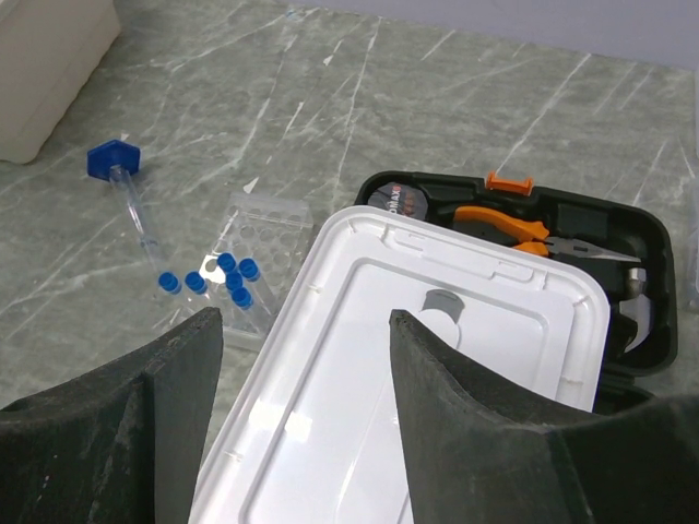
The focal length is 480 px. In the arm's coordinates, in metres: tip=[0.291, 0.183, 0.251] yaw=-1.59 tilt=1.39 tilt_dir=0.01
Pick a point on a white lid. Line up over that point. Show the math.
White lid: at (305, 459)
Spot straight below the gripper: (358, 434)
Offset right in the image ~ -0.037 m
Offset up in the image ~ -0.015 m
Image right, in the arm's axes = (cos(yaw), sin(yaw)) = (cos(-1.59), sin(-1.59)) = (-0.019, -1.000)
Image up, in the arm's axes = (-sin(yaw), cos(yaw)) = (1.000, -0.019)
Move = offset right * image right + offset up * image up = -0.037 * (-0.019, -1.000) + (-0.015) * (1.000, -0.019) = (-0.014, 0.037) m
Goal = tip + move = (0.291, 0.183) + (-0.014, 0.037) = (0.277, 0.220) m
Distance to move = sqrt((-0.014)**2 + 0.037**2) = 0.040 m
Already lined up (within 0.02 m)? 0.040 >= 0.02, so no
